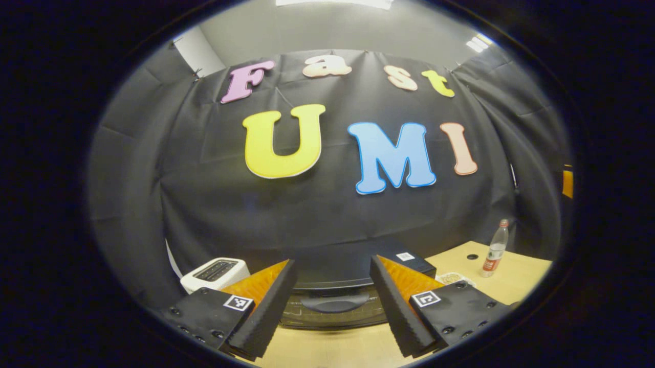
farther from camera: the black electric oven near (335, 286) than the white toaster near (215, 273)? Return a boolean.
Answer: false
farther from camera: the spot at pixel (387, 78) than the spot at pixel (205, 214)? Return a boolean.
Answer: true
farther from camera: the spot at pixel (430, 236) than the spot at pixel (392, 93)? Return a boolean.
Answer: false
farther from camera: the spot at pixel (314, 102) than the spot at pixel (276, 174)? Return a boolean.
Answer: true
